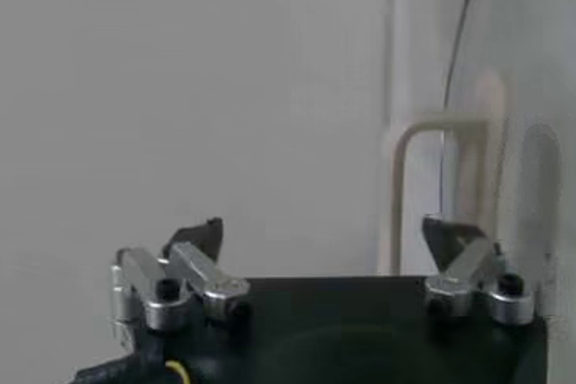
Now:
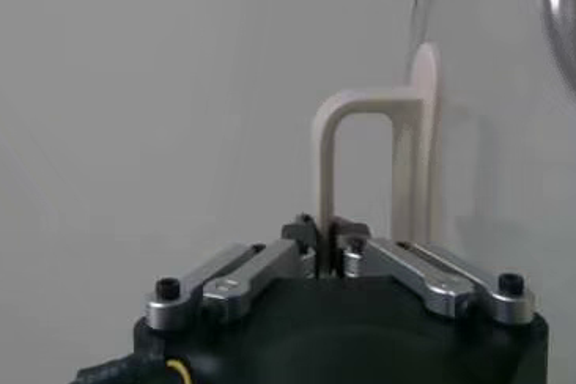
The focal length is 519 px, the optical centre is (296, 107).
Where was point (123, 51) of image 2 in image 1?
out of view
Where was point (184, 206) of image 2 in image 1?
out of view
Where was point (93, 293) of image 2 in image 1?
out of view
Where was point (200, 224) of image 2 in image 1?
out of view
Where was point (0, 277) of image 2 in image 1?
out of view
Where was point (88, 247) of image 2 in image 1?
out of view
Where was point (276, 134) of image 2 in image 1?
[53, 29]
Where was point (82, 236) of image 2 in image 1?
out of view
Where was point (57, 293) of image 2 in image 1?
out of view
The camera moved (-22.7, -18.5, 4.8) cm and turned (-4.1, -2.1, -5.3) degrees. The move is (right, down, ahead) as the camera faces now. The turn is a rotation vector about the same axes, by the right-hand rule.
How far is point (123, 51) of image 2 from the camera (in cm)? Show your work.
Match in image 1: out of view, so can't triangulate
Estimated depth: about 54.4 cm
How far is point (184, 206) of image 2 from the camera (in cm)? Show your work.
Match in image 1: out of view, so can't triangulate
Estimated depth: about 56.7 cm
